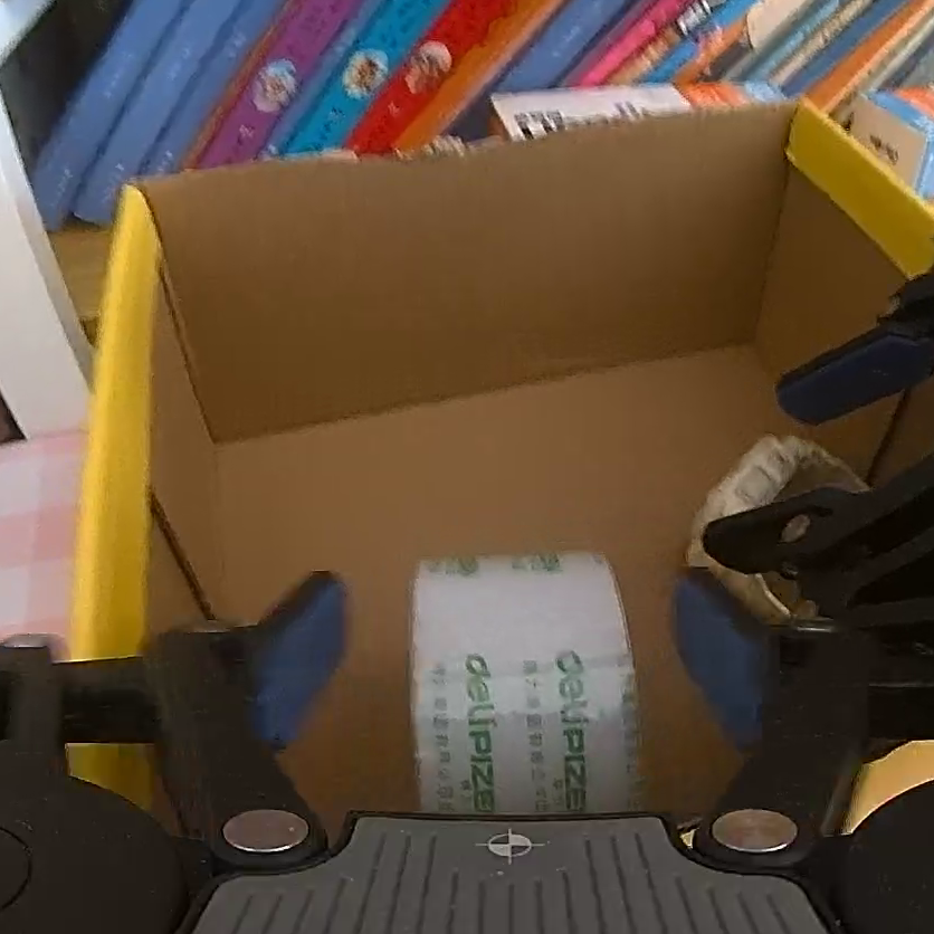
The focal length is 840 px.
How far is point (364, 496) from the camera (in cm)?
29.5
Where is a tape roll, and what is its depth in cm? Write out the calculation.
Location: (521, 645)
Edge pixels: (412, 688), (634, 681)
Apparent size = sqrt((634 - 412)**2 + (688 - 681)**2) = 222 px
Physical size ~ 4.0 cm
Distance from the camera = focal length * physical size / apparent size = 840 * 4.0 / 222 = 15.1 cm
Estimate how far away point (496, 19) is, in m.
0.34
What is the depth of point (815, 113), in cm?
27.1
